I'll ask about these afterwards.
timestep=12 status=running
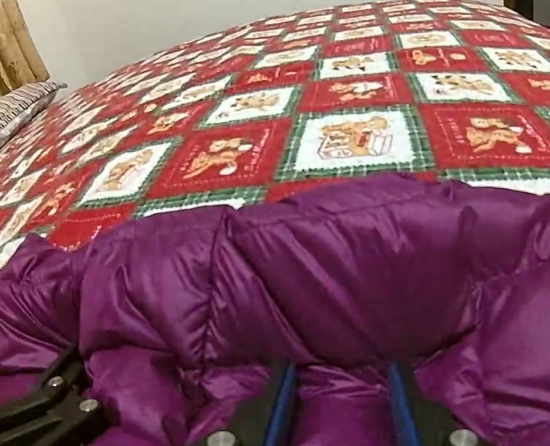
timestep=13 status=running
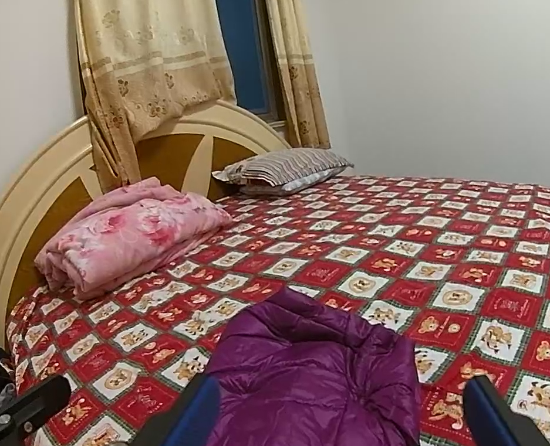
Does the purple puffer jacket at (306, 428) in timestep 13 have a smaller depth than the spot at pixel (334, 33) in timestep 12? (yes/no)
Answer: Yes.
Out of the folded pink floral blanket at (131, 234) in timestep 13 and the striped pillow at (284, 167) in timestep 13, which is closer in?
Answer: The folded pink floral blanket.
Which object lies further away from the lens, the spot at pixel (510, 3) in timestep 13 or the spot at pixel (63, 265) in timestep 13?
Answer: The spot at pixel (510, 3) in timestep 13.
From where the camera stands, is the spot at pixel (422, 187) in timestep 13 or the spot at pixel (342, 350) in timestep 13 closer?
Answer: The spot at pixel (342, 350) in timestep 13.
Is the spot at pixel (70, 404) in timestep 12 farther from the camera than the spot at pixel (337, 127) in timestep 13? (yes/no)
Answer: No.
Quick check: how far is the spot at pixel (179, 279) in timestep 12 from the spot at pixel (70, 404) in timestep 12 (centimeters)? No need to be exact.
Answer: 6 centimetres.
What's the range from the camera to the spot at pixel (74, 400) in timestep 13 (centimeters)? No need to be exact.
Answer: 46 centimetres.
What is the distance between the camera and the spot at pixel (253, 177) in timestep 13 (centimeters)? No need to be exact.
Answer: 158 centimetres.
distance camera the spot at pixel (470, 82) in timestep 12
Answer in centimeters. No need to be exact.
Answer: 30 centimetres.
